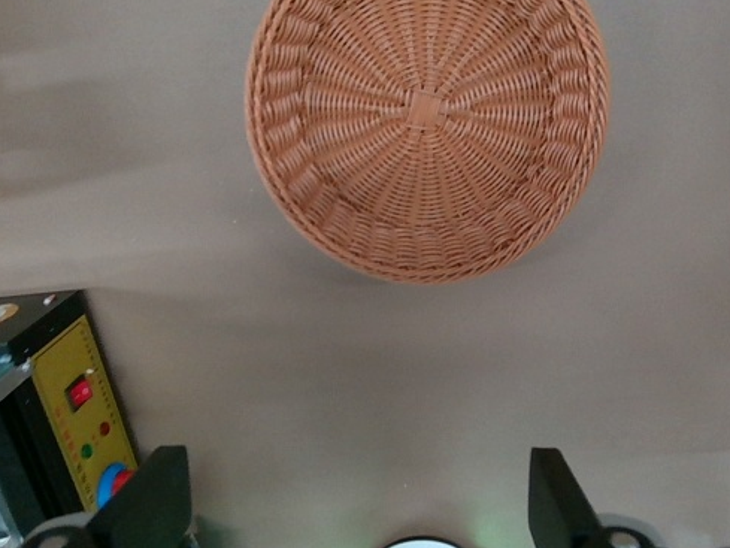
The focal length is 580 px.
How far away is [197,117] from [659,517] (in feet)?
2.204

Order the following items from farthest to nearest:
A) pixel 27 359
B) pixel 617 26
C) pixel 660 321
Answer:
pixel 660 321 > pixel 27 359 > pixel 617 26

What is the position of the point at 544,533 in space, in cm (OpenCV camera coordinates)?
(4.1, 5.9, 12.9)

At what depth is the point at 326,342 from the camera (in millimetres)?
612

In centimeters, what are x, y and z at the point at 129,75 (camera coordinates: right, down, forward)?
(-20.9, -17.7, 53.0)

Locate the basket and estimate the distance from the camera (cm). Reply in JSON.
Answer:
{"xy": [429, 91], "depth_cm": 49.5}

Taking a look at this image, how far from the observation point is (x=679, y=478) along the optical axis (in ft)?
2.096

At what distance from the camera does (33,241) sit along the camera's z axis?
59.7 centimetres

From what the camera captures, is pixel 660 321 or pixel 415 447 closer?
pixel 660 321

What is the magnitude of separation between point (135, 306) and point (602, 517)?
580 millimetres

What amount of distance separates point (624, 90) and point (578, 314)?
0.722 feet

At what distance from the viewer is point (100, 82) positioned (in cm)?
53.4

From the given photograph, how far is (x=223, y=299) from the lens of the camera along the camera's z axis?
603mm

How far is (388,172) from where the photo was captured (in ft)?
1.724

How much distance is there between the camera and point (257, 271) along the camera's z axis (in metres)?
0.589

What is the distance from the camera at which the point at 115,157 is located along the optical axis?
1.833 ft

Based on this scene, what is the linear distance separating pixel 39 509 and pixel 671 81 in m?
0.683

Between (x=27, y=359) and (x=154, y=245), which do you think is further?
(x=154, y=245)
